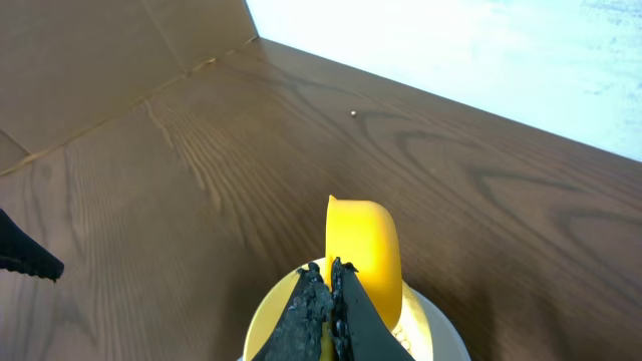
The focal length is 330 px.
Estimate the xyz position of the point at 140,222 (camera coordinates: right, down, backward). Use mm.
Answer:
(-252, 62, -461)

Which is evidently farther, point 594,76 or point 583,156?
point 583,156

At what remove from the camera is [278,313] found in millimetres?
235

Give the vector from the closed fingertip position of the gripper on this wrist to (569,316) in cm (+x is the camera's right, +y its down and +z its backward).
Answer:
(19.3, 7.1, -15.2)

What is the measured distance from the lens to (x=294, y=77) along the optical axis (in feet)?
2.129

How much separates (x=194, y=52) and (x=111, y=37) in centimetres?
17.5

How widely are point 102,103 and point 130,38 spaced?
160 mm

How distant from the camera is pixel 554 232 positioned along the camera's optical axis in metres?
0.295

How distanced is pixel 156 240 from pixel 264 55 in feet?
1.681

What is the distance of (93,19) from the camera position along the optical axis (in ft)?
2.147

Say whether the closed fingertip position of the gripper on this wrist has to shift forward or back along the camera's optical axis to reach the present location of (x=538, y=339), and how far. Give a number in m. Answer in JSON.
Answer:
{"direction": "forward", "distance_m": 0.147}

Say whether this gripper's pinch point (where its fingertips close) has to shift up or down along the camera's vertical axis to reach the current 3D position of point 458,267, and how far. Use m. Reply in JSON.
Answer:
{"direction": "down", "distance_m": 0.046}

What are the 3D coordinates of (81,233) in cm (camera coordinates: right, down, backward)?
(-35.1, 8.1, -47.9)

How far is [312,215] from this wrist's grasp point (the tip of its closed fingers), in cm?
29.1

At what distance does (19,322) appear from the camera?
1.278 ft

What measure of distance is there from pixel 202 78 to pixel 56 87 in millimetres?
291

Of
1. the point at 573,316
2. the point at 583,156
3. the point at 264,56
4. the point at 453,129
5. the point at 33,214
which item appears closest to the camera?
the point at 573,316

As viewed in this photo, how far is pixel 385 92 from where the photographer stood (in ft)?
1.724

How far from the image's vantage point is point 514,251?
0.293 meters

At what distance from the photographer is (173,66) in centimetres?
78.4

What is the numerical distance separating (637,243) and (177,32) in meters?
0.864

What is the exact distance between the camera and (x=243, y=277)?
1.149ft

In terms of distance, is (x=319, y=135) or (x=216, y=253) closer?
(x=216, y=253)

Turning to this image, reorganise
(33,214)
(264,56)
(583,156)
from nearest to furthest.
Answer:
(583,156), (33,214), (264,56)

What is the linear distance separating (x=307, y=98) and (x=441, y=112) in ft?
0.766

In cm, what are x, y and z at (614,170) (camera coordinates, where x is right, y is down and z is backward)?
(29.6, -0.8, -32.2)

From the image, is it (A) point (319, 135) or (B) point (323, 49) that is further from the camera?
(B) point (323, 49)
